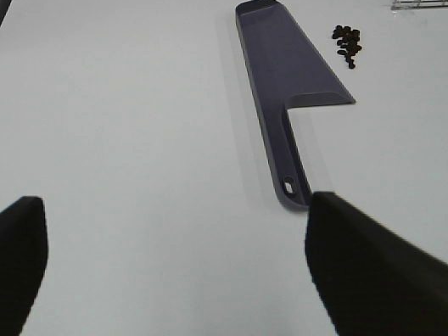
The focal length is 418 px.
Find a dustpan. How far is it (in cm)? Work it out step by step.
Pixel: (287, 80)
Opposite edges: (256, 110), (346, 90)
Size in pixels = sqrt((346 - 256)^2 + (110 - 90)^2) = 92 px
Real size: about 10.9 cm
Distance = focal length * real size / size in pixels = 418 * 10.9 / 92 = 49.5 cm
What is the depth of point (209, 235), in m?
0.379
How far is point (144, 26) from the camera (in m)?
0.600
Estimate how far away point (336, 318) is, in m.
0.104
